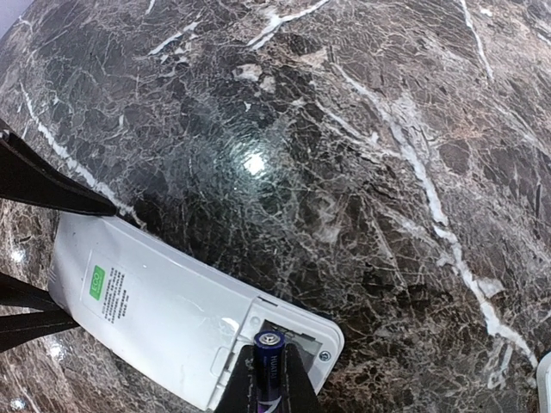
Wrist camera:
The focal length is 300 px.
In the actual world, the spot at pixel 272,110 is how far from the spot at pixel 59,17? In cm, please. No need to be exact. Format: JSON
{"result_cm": 32}

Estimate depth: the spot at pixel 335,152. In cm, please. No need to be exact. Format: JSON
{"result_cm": 13}

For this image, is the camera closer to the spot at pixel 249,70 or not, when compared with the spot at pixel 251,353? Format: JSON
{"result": false}

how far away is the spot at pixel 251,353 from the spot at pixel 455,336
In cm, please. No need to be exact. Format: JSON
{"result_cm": 8}

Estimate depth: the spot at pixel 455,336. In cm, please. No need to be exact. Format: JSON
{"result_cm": 10}

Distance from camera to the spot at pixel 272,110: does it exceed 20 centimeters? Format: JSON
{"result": false}

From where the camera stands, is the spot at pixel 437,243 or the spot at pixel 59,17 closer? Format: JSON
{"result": "spot at pixel 437,243"}

